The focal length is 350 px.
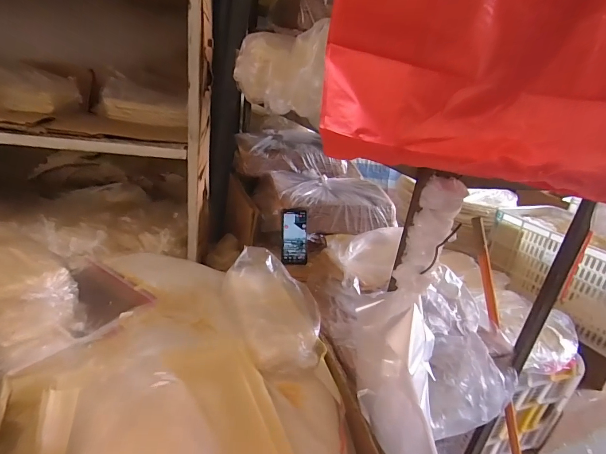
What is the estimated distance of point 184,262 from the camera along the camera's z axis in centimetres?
101.3

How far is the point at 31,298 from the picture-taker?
2.063 ft

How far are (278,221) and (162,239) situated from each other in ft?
1.141

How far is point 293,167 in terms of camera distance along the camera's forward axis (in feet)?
4.364

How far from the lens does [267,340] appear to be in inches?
26.14

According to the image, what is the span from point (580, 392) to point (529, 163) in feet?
5.279

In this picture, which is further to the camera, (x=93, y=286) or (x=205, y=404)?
(x=93, y=286)

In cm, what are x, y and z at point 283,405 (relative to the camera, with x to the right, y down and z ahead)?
(-3.5, 31.5, 61.7)

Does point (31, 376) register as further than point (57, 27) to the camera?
No

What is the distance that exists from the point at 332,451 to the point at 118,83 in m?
1.101

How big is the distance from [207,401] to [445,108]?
55.9 centimetres

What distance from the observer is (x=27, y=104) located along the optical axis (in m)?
0.975

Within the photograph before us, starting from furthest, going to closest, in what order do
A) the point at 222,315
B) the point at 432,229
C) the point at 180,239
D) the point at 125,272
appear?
the point at 180,239 > the point at 125,272 > the point at 222,315 > the point at 432,229

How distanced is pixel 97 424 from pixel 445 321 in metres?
0.706

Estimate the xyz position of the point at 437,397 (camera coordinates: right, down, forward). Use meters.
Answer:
(0.259, 0.328, 0.675)

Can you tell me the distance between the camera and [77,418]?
1.357 ft

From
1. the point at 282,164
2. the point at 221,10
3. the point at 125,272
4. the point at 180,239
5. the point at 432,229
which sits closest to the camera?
the point at 432,229

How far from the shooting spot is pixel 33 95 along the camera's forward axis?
98.3cm

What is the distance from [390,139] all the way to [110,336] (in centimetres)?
66.3

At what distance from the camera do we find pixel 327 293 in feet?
2.801

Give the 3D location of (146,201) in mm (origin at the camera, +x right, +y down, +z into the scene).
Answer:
(-538, -88, 1211)

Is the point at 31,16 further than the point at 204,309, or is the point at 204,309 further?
the point at 31,16

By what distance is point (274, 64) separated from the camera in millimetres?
677
